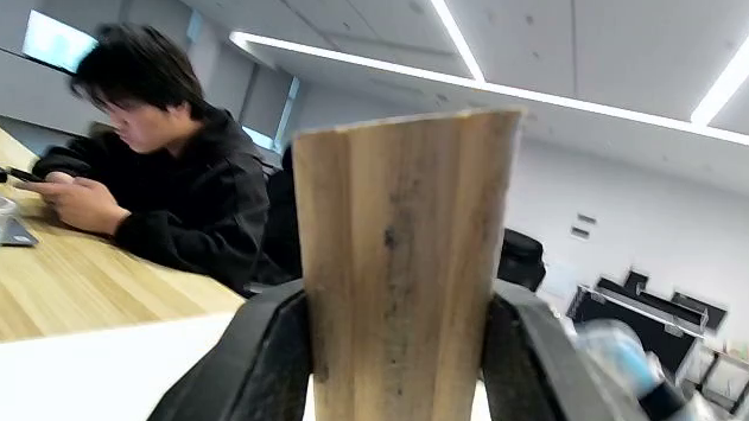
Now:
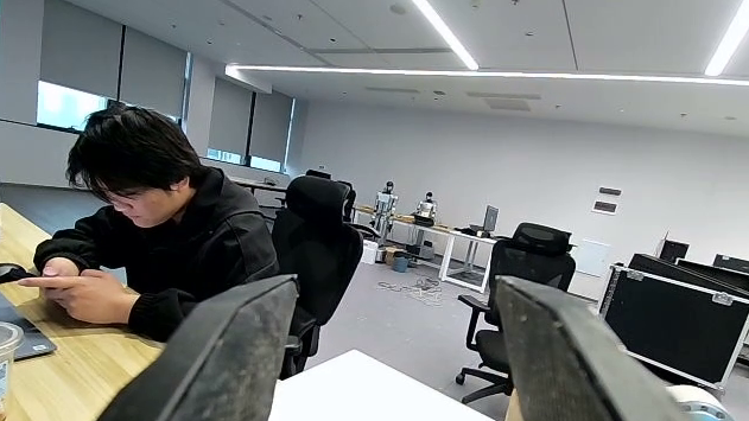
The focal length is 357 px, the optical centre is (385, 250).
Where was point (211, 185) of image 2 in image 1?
[216, 122]
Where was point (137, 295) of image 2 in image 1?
[126, 212]
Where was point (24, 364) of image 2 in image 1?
[5, 250]
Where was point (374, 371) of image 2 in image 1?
hidden
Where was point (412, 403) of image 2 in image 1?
hidden
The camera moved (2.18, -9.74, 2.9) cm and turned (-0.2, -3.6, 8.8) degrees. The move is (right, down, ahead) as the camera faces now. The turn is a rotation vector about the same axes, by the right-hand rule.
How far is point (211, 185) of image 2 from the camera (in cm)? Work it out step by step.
In image 1: (216, 122)
Lens distortion: small
Corrected for the turn = (216, 122) rotated by (0.2, 3.6, -8.8) degrees = (225, 149)
Disparity in y = 149 - 185 = -36 px
Pixels from centre = 149 - 250 = -101 px
Depth = (focal length * move down - pixels from centre * move ahead) / disparity = (357 * (-9.74) - (-101) * 2.9) / (-36) = (-3477.18 - (-292.9)) / (-36) = -3184.28 / (-36) = 88.5 cm
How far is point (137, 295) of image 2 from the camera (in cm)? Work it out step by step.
In image 1: (126, 212)
Lens distortion: small
Corrected for the turn = (126, 212) rotated by (0.2, 3.6, -8.8) degrees = (156, 249)
Disparity in y = 249 - 295 = -46 px
Pixels from centre = 249 - 250 = -1 px
Depth = (focal length * move down - pixels from centre * move ahead) / disparity = (357 * (-9.74) - (-1) * 2.9) / (-46) = (-3477.18 - (-2.9)) / (-46) = -3474.28 / (-46) = 75.5 cm
